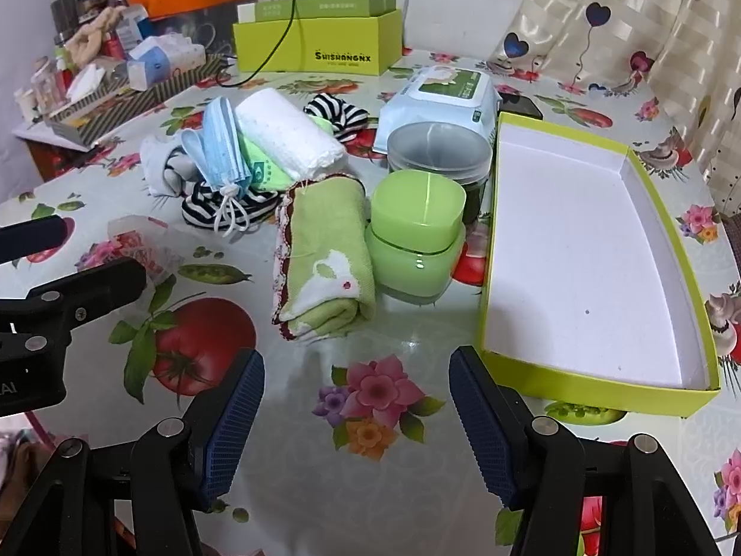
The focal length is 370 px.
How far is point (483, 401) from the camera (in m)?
0.086
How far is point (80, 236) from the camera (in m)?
0.276
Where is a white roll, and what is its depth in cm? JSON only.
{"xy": [280, 129], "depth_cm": 25.9}
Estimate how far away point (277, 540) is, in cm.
12.1
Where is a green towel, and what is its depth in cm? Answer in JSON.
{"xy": [323, 266], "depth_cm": 18.1}
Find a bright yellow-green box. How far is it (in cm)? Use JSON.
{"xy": [349, 45], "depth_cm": 49.8}
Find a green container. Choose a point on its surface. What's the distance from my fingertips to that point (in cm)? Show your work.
Where the fingertips would meet: pixel (357, 359), depth ≈ 12.9 cm
Green container: pixel (416, 231), depth ≈ 17.7 cm
Ahead = object depth - fingertip depth = 17.7 - 12.9 = 4.8 cm
Right of the fingertips ≈ 2.9 cm
Down from the fingertips ≈ -5.0 cm
Straight-line distance = √(ahead² + right² + down²) = √(4.8² + 2.9² + (-5.0)²) = 7.5 cm
